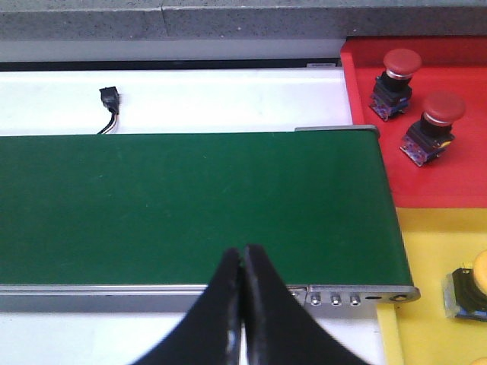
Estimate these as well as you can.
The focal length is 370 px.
1. Is the yellow tray at (426, 305) positioned to the left or right of the gripper in this frame?
right
2. Operator question: is the red tray at (456, 183) to the gripper's left in this view?
no
3. Which direction, up or down in its own view, must the hand go to point right at the yellow tray at (426, 305)?
down
4. After going 20 cm forward, am I still short of the red tray at (456, 183)?
yes
5. How far should the end effector advance along its axis to be level with the yellow tray at (426, 305)? [centimeters] Round it.
about 17 cm
